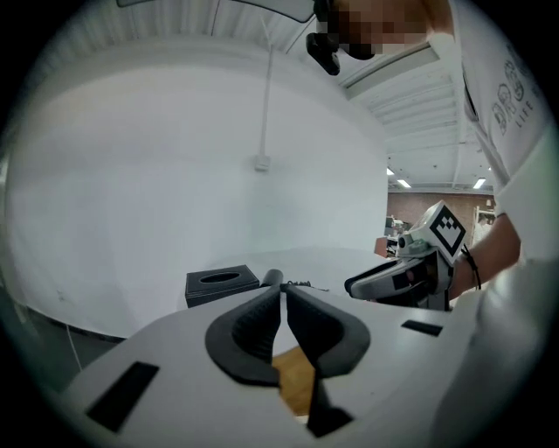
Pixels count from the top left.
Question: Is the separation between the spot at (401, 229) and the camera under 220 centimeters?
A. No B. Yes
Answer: A

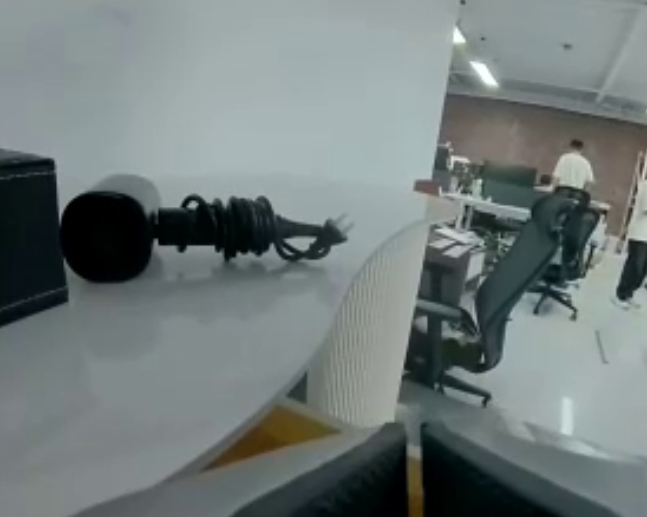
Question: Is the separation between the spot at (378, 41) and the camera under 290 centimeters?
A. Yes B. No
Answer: A

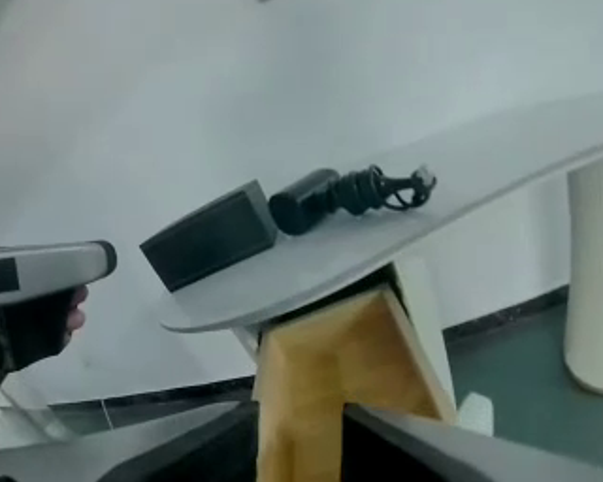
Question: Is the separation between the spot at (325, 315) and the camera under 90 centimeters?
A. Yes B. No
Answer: A

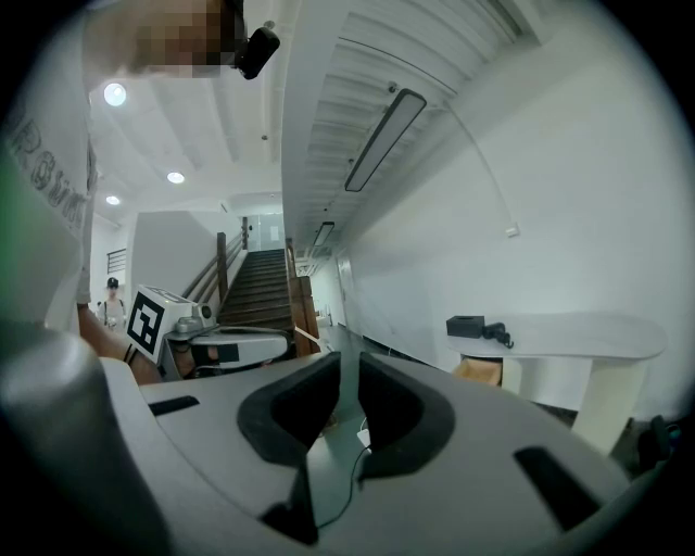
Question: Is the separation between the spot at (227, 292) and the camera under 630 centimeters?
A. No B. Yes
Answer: B

